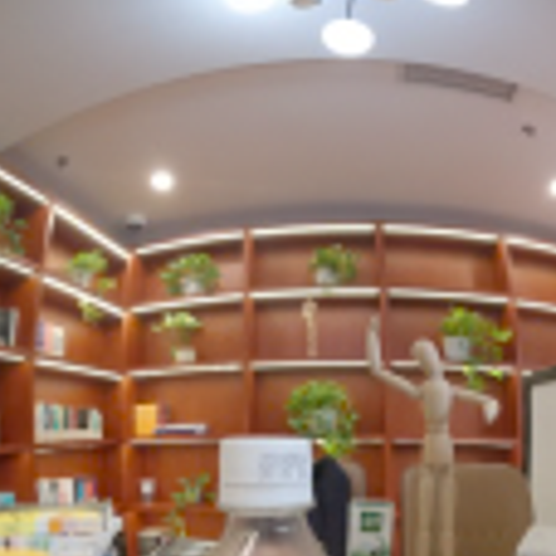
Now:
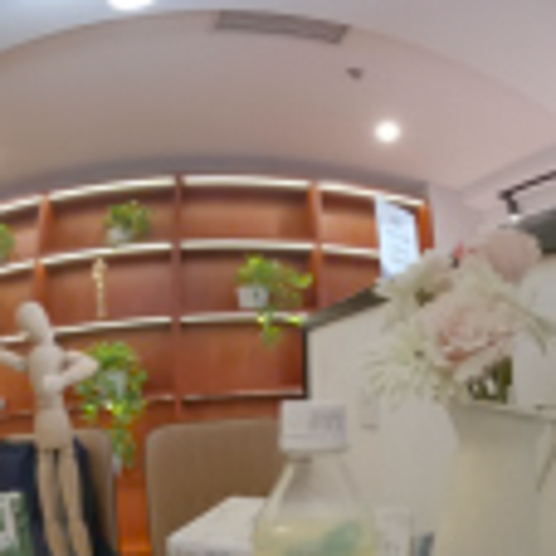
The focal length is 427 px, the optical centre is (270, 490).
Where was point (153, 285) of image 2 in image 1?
[362, 329]
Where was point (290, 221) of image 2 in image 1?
[482, 274]
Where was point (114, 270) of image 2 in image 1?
[323, 311]
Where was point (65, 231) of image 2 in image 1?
[269, 269]
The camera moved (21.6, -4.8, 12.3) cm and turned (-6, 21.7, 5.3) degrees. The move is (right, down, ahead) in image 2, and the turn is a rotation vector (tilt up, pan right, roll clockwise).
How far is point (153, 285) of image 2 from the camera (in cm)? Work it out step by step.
Match in image 1: (362, 329)
Lens distortion: too large to triangulate
Depth ≈ 221.5 cm
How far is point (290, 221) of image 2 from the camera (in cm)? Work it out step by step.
Match in image 1: (482, 274)
Lens distortion: too large to triangulate
Depth ≈ 229.1 cm
